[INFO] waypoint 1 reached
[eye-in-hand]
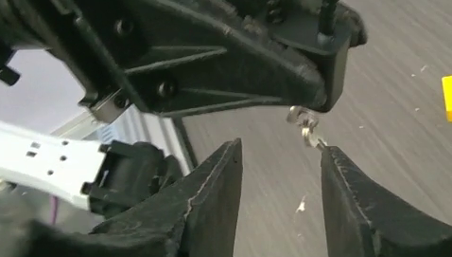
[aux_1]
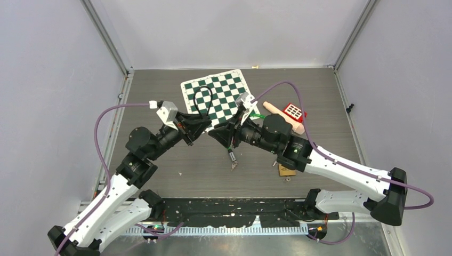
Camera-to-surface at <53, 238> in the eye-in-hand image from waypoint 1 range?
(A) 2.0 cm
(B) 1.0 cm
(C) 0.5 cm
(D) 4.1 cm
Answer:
(D)
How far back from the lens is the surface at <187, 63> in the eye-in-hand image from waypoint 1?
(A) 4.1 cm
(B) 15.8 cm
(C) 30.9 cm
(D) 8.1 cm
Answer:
(B)
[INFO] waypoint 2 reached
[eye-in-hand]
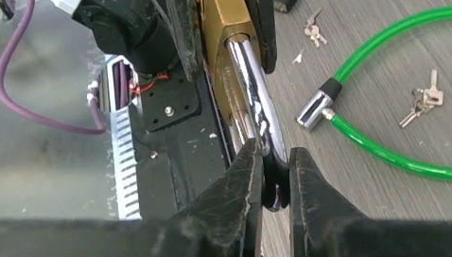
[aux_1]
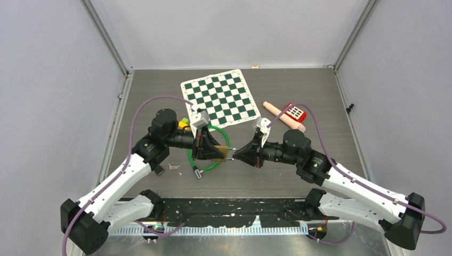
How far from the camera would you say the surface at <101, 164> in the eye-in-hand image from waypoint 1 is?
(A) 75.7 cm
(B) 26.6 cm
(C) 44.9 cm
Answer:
(C)
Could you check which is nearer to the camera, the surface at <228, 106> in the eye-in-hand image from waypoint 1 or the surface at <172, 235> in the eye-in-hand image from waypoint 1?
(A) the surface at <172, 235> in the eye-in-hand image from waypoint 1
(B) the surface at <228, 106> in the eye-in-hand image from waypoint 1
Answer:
(A)
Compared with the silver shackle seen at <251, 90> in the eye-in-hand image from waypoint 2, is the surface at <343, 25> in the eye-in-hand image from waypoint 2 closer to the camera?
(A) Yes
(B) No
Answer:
(B)
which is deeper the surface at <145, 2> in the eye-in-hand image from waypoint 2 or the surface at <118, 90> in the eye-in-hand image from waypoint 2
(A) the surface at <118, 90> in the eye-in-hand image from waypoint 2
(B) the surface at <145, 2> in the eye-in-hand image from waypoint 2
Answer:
(A)
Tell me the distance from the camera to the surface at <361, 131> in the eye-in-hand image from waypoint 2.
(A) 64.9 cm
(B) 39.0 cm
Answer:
(B)
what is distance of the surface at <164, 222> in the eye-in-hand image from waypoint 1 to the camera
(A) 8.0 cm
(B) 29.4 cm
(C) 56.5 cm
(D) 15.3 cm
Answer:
(A)
